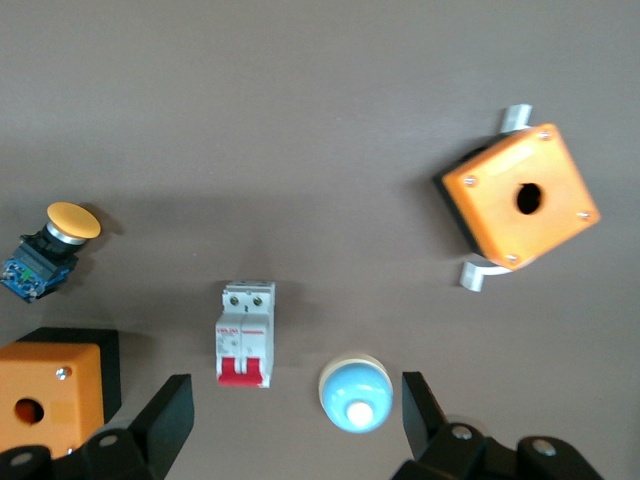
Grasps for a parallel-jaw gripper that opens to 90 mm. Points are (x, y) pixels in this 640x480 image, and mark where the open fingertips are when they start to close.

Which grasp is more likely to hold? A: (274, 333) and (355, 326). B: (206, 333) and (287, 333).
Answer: B

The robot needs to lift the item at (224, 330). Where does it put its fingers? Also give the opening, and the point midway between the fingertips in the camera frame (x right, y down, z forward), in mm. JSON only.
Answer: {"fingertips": [[210, 333], [284, 332]], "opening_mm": 56, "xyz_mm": [-58, 70, 296]}

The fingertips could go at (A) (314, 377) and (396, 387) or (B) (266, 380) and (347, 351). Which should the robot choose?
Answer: A

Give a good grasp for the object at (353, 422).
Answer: [[307, 396], [401, 379]]

